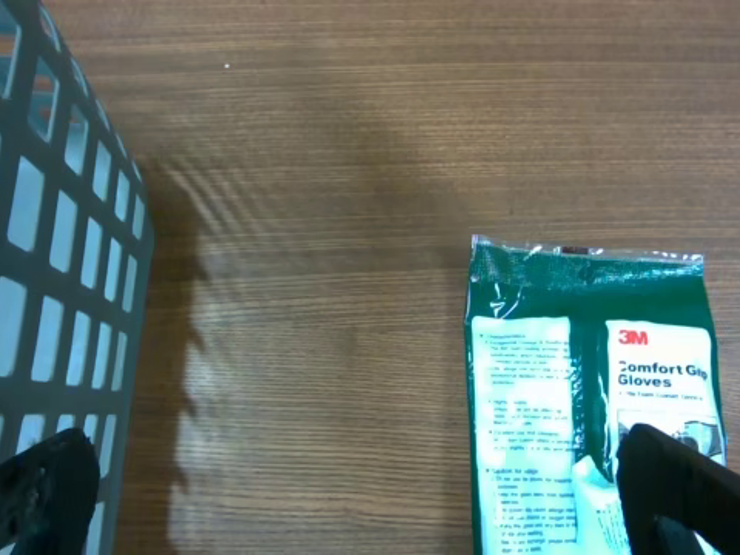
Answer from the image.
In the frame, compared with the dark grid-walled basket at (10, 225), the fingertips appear lower.
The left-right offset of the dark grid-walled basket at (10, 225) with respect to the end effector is 10 cm left.
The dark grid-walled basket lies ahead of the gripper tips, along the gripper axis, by 7 cm.
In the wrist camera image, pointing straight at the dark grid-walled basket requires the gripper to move up.
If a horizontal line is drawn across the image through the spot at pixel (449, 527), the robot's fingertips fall above it.
